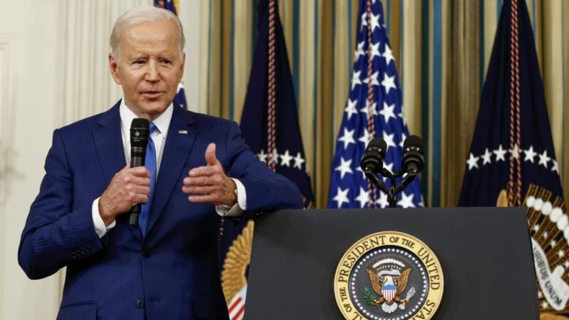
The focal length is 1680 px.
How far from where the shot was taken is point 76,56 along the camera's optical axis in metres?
11.0

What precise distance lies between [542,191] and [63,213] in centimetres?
536

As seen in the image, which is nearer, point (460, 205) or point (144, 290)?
point (144, 290)

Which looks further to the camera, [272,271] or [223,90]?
[223,90]

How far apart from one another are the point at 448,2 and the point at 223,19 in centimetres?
151

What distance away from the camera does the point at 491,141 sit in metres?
10.2

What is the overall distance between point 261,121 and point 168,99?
5.33 metres

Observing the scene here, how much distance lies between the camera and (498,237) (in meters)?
4.37

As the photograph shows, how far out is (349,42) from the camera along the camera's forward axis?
11305 mm

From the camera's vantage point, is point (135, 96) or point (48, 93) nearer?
point (135, 96)

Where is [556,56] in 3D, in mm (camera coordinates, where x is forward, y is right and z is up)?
(10594, 1711, 651)

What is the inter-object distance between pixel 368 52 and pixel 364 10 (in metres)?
0.26

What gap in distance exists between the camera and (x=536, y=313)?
4160 millimetres

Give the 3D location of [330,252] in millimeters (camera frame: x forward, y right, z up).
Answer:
(4547, 124, -251)

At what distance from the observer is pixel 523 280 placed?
4.26 meters

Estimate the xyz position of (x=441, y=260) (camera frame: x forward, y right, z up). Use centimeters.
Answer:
(437, 41, -26)

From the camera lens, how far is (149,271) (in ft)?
16.1

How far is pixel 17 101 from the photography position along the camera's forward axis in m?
11.3

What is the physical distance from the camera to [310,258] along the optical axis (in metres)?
4.59

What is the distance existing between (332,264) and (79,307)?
832mm

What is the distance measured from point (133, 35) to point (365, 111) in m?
5.22
